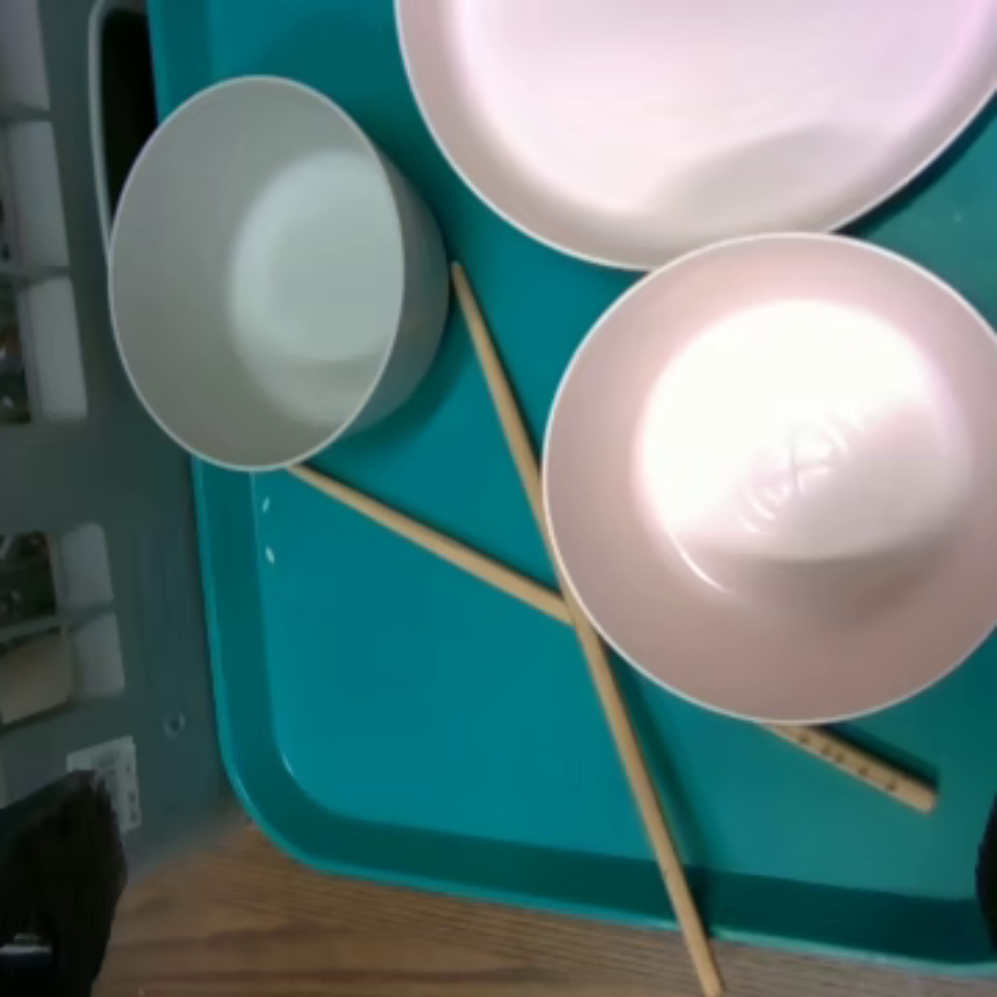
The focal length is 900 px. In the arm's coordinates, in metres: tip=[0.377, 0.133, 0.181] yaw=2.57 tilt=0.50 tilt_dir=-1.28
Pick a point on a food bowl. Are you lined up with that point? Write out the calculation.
Food bowl: pixel (796, 466)
Where the gripper would land: (790, 554)
Offset right in the picture ≈ 0.000 m
Offset up in the picture ≈ 0.025 m
Picture right, in the arm's axes = (cos(yaw), sin(yaw)) = (cos(2.57), sin(2.57)) = (-0.841, 0.541)
Picture up, in the arm's axes = (-sin(yaw), cos(yaw)) = (-0.541, -0.841)
Move = offset right · picture right + offset up · picture up = 0.000 · (-0.841, 0.541) + 0.025 · (-0.541, -0.841) = (-0.014, -0.021) m
Target = tip + move = (0.377, 0.133) + (-0.014, -0.021) = (0.363, 0.112) m
Distance to move = √((-0.014)² + (-0.021)²) = 0.025 m
Lined up (within 0.02 m)? 0.025 ≥ 0.02, so no
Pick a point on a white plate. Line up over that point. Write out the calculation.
White plate: pixel (660, 126)
Where the gripper would land: (790, 554)
Offset right in the picture ≈ -0.041 m
Offset up in the picture ≈ 0.125 m
Picture right, in the arm's axes = (cos(yaw), sin(yaw)) = (cos(2.57), sin(2.57)) = (-0.841, 0.541)
Picture up, in the arm's axes = (-sin(yaw), cos(yaw)) = (-0.541, -0.841)
Move = offset right · picture right + offset up · picture up = -0.041 · (-0.841, 0.541) + 0.125 · (-0.541, -0.841) = (-0.033, -0.127) m
Target = tip + move = (0.377, 0.133) + (-0.033, -0.127) = (0.344, 0.006) m
Distance to move = √((-0.033)² + (-0.127)²) = 0.131 m
Already lined up (within 0.02 m)? 0.131 ≥ 0.02, so no
